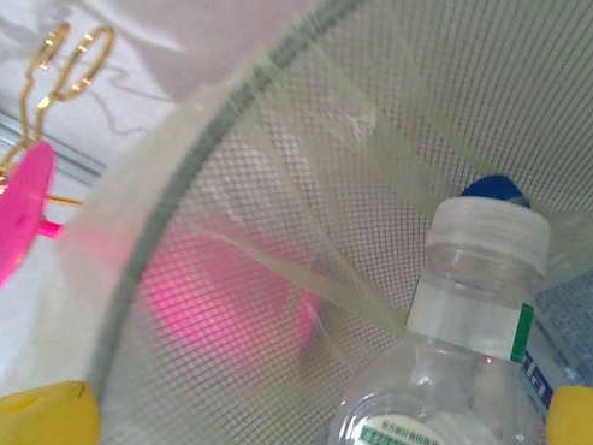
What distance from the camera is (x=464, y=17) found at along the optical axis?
157mm

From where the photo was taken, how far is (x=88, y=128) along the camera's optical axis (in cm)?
56.5

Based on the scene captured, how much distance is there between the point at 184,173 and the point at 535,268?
0.420 feet

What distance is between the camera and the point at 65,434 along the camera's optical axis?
85 mm

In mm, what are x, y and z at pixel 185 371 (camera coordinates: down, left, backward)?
(58, 43, -187)

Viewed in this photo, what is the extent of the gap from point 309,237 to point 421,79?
3.24 inches

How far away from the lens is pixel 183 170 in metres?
0.182

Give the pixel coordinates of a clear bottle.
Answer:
(454, 330)

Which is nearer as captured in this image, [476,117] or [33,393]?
[33,393]

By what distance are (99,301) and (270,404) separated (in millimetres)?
87

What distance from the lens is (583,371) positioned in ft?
0.493

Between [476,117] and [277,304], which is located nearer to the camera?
[476,117]

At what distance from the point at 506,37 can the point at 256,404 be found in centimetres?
17.4

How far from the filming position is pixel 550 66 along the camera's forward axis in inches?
6.45

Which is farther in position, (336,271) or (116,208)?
(336,271)

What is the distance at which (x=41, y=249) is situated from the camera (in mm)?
657

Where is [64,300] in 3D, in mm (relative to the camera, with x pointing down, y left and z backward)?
(27, 82, -170)

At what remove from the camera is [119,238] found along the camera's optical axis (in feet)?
0.583

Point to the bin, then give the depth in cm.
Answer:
(333, 176), 20.5 cm
